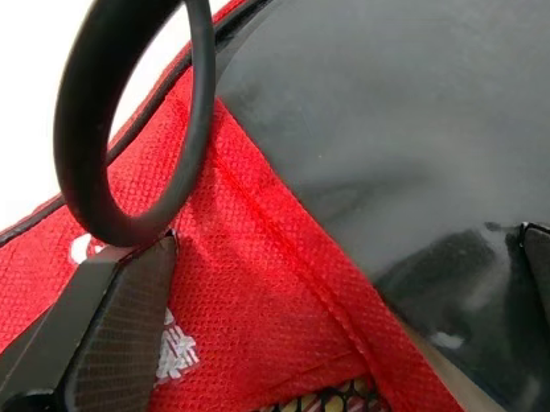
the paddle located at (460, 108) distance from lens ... 10.8 centimetres
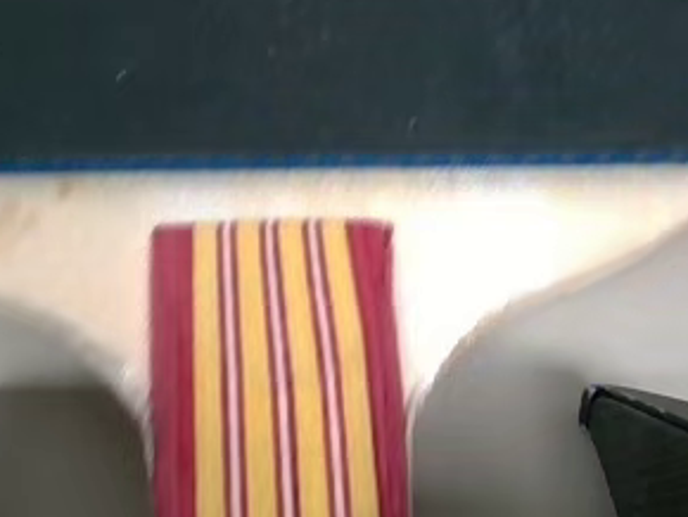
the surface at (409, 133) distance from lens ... 11.7 centimetres
